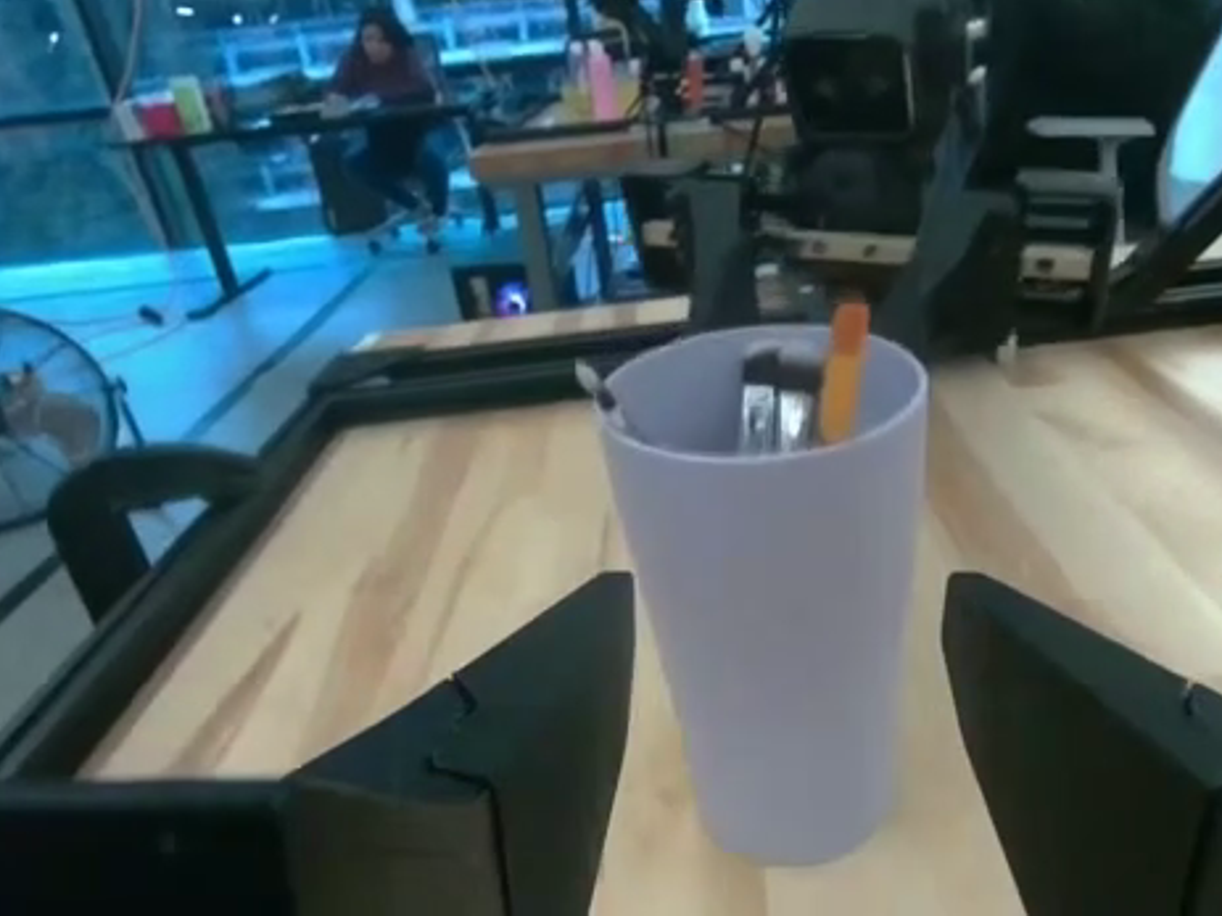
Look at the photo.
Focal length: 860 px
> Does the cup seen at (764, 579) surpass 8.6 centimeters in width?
no
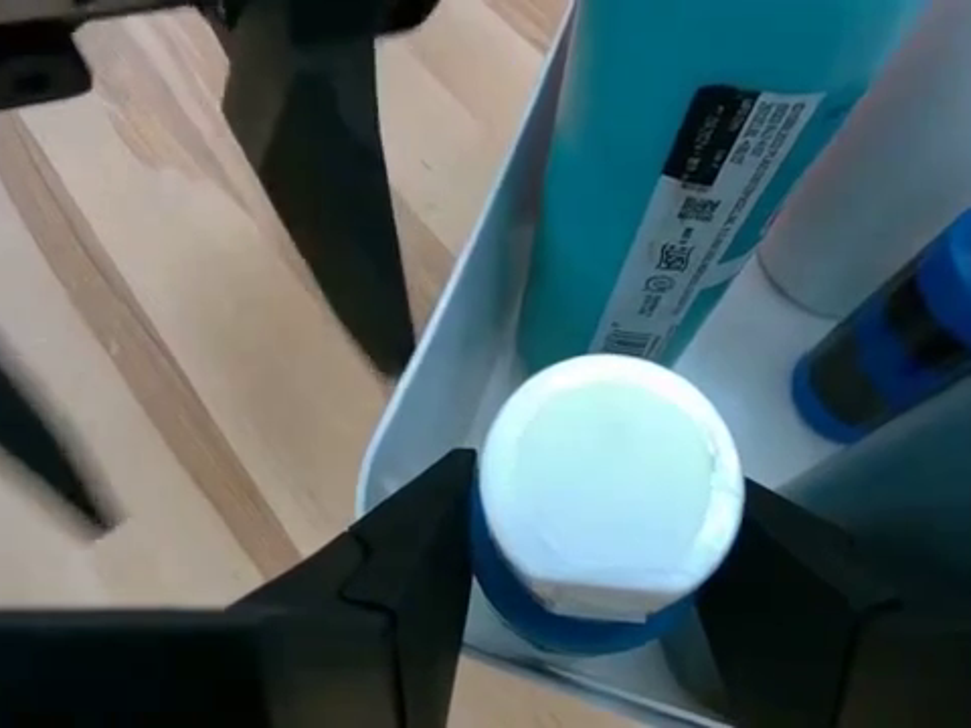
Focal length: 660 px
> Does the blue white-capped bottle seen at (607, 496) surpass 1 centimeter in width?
yes
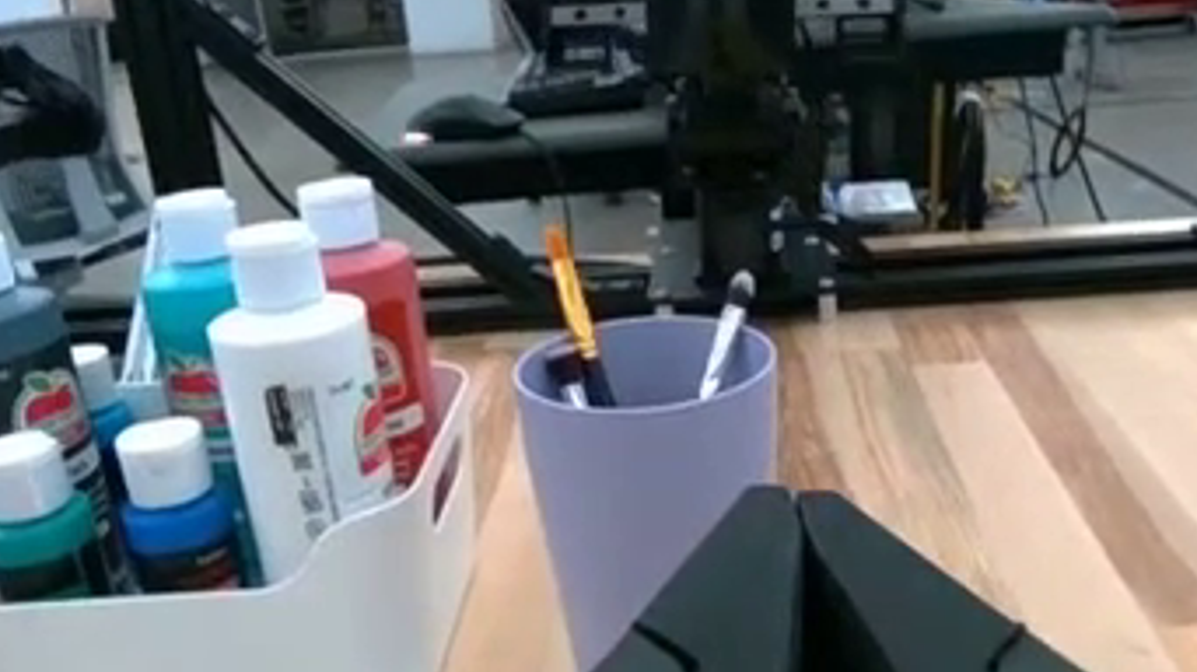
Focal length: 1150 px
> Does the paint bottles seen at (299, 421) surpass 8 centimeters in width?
no
